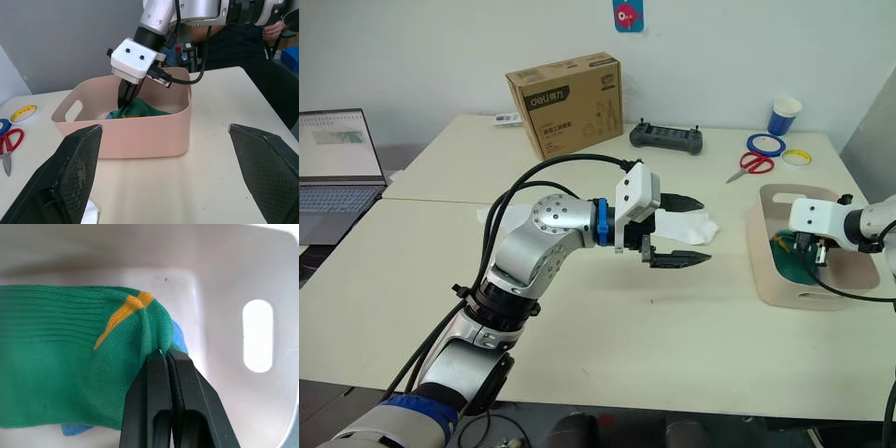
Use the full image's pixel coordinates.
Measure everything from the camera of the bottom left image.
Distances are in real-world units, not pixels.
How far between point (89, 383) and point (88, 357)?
0.055ft

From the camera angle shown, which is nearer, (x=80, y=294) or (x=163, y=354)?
(x=163, y=354)

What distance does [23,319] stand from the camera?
0.122 m

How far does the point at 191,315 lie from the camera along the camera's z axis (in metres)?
0.172

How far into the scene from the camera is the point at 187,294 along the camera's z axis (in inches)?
6.62

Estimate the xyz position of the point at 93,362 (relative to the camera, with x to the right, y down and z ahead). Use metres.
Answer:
(-0.034, 0.017, 0.112)

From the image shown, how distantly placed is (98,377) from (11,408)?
2.97 inches

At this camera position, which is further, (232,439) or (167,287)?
(167,287)

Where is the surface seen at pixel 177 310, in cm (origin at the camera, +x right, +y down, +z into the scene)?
(2.5, -2.2, 16.6)

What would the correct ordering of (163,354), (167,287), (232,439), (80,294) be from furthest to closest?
1. (167,287)
2. (80,294)
3. (163,354)
4. (232,439)

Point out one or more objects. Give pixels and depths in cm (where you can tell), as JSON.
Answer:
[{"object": "green sock", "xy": [61, 363], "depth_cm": 12.5}, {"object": "light blue sock", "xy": [179, 335]}]

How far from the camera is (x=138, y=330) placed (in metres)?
0.098

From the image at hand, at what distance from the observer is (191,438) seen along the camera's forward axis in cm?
6.0

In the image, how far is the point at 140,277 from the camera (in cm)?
15.4

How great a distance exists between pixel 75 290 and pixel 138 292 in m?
0.042

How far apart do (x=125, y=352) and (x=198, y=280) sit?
10.4 centimetres

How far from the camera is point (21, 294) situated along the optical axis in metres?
0.124

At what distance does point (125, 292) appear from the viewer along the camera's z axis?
10.8 cm
